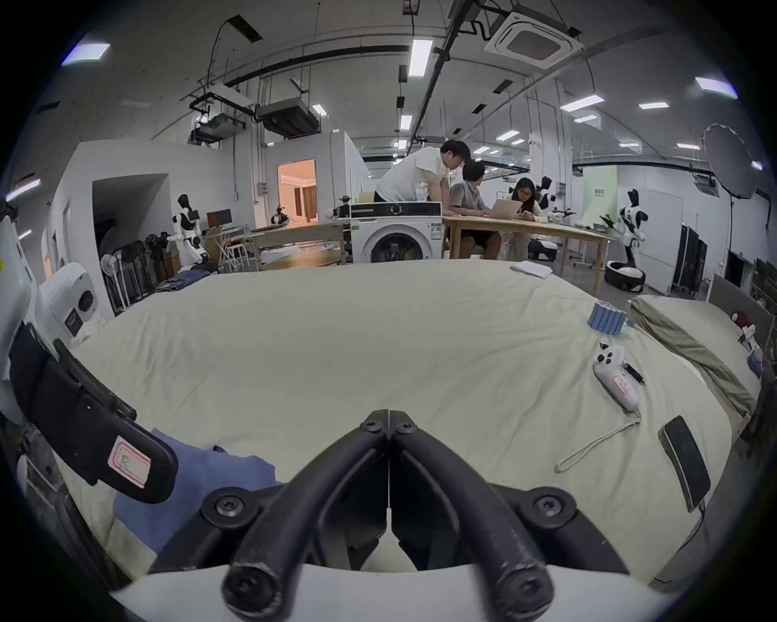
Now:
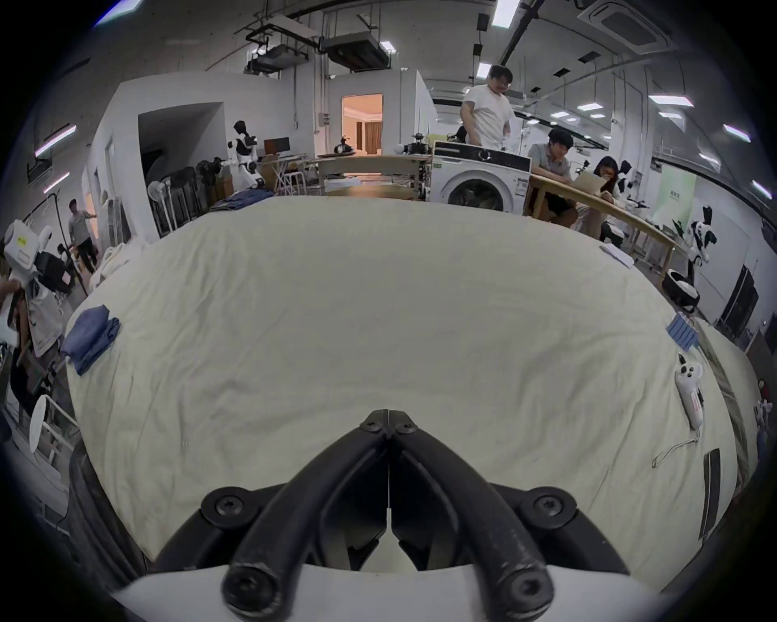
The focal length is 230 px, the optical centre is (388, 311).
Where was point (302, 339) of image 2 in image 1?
[212, 398]
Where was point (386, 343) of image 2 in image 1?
[267, 396]
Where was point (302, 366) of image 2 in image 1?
[210, 417]
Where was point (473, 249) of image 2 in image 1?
[365, 305]
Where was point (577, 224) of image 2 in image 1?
[503, 251]
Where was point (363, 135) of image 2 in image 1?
[302, 200]
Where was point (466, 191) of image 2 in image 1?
[390, 245]
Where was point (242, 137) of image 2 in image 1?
[185, 212]
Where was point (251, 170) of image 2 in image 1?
[196, 245]
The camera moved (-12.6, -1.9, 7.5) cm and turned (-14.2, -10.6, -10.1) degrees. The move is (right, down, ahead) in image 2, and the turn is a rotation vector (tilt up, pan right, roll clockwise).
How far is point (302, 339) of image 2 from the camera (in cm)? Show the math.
Same point in image 1: (212, 398)
Lens distortion: too large to triangulate
Estimated depth ≈ 25.9 cm
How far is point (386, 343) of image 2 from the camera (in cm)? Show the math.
Same point in image 1: (267, 396)
Lens distortion: too large to triangulate
Estimated depth ≈ 25.8 cm
